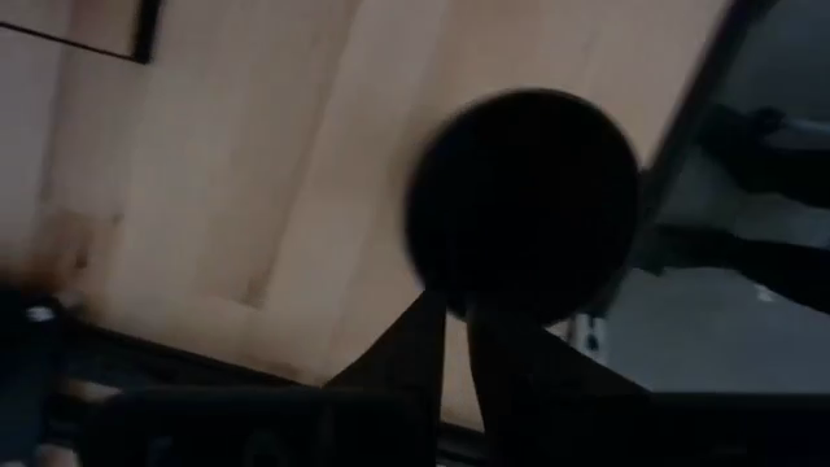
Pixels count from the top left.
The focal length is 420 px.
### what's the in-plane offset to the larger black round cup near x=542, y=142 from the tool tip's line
The move is 1.1 inches to the right and 1.5 inches up.

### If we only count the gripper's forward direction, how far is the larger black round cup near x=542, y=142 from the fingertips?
The larger black round cup near x=542, y=142 is 1.3 inches ahead.

